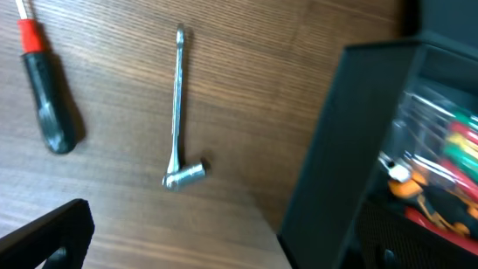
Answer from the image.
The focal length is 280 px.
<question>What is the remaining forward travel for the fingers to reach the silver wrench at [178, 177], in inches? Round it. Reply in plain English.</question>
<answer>The forward distance from the fingertips along the gripper's axis to the silver wrench at [178, 177] is 4 inches.</answer>
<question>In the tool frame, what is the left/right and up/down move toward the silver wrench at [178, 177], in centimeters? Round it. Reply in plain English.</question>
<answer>Aligning the claw with the silver wrench at [178, 177] in the gripper's own frame takes 4 centimeters to the left and 7 centimeters down.</answer>
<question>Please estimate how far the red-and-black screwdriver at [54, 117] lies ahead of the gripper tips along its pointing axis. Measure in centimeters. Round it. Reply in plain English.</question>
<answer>The gripper's remaining advance to be level with the red-and-black screwdriver at [54, 117] is 11 centimeters.</answer>
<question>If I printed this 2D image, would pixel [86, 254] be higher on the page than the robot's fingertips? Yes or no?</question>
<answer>No.</answer>
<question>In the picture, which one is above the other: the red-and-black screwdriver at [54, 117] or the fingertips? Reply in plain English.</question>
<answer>The red-and-black screwdriver at [54, 117] appears above the fingertips in the picture.</answer>
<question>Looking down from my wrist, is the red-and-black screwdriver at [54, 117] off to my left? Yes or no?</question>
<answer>yes</answer>
